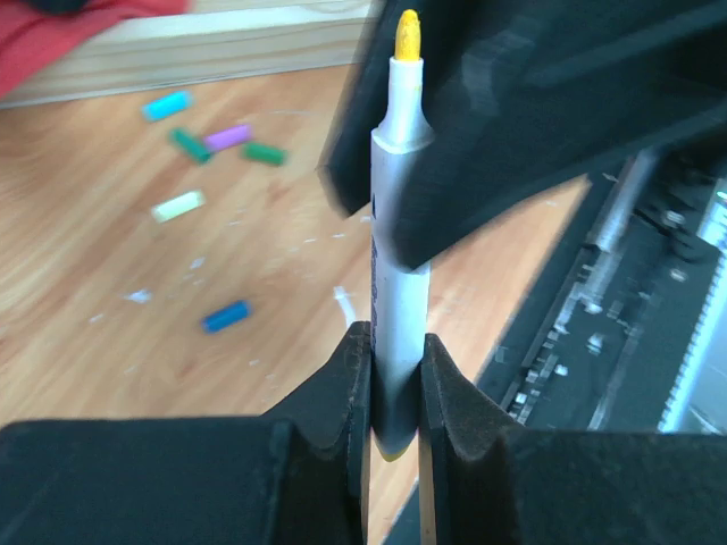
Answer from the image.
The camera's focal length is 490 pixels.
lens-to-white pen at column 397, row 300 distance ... 4.0 in
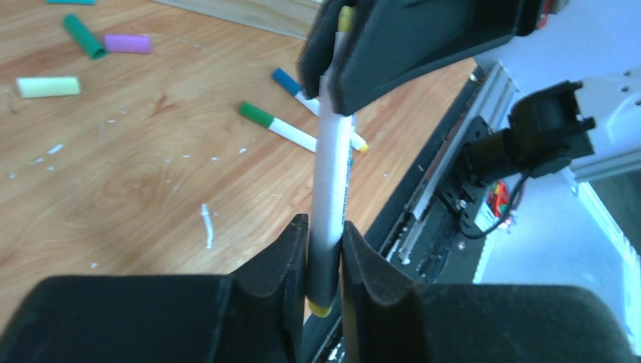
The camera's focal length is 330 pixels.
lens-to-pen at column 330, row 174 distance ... 4.3 in
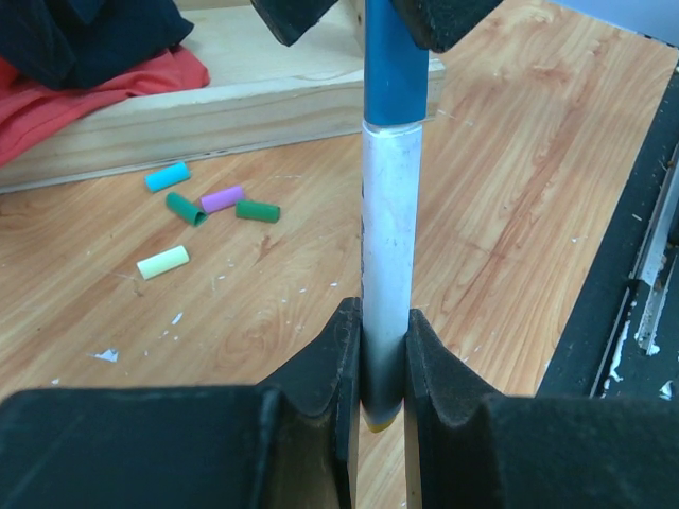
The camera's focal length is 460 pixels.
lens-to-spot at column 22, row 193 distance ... 13.9 in
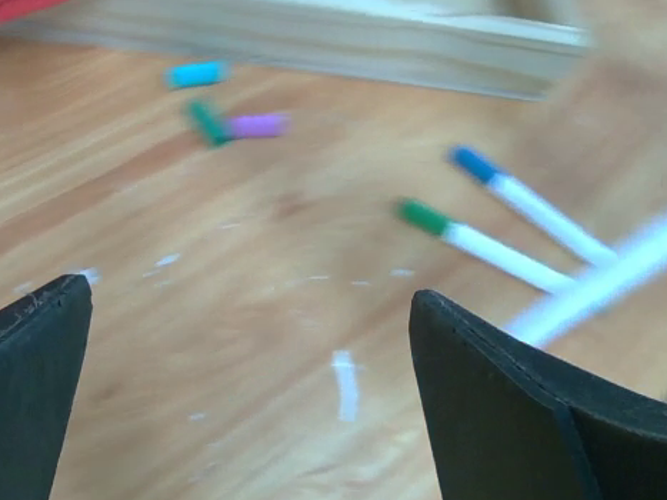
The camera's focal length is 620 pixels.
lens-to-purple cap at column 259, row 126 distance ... 13.6 in
